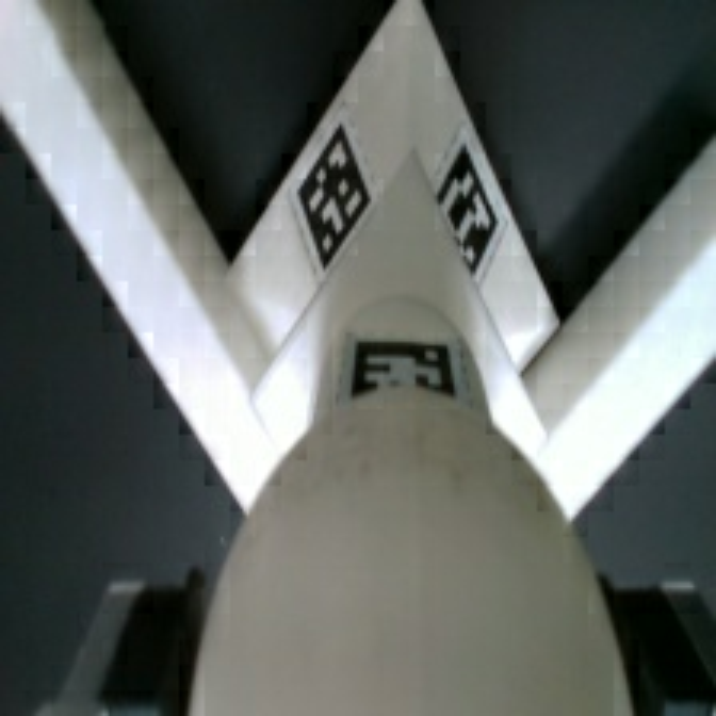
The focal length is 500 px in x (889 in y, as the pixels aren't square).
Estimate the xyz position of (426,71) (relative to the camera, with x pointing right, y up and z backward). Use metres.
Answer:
(0.020, 0.051, -0.162)

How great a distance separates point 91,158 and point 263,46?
0.191 feet

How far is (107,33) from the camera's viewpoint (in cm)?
17.4

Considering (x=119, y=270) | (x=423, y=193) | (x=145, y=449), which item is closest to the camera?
(x=423, y=193)

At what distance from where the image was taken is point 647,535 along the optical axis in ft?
0.69

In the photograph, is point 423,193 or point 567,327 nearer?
point 423,193

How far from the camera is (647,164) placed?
17.9cm

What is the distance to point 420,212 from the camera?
12.1 cm

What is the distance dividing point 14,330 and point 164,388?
59 mm

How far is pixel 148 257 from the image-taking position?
0.16 meters

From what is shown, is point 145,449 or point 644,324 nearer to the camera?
point 644,324

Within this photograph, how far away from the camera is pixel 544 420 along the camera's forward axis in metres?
0.17

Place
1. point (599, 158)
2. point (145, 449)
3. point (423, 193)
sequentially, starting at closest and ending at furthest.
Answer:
1. point (423, 193)
2. point (599, 158)
3. point (145, 449)

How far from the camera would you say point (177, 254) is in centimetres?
16.2

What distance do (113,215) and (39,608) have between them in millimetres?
131

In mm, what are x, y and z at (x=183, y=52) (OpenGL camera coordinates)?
(-62, 58, -174)

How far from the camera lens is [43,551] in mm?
219

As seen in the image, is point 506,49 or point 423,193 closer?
point 423,193

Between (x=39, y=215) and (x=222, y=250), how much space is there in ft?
0.22

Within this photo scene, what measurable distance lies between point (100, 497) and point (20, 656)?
0.07 metres

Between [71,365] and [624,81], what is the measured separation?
0.700ft

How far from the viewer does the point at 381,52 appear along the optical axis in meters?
0.16

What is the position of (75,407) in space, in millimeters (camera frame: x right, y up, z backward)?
(-116, -13, -204)
